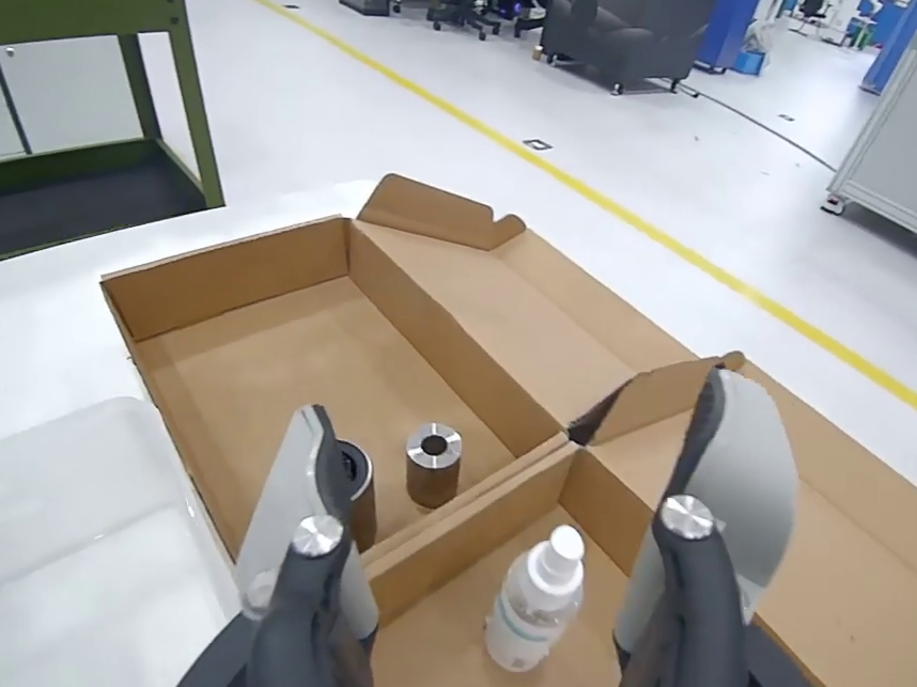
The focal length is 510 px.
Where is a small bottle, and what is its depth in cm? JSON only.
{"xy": [535, 593], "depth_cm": 23.4}
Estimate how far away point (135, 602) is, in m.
0.306
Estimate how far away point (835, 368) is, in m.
1.626
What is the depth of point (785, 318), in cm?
177.2
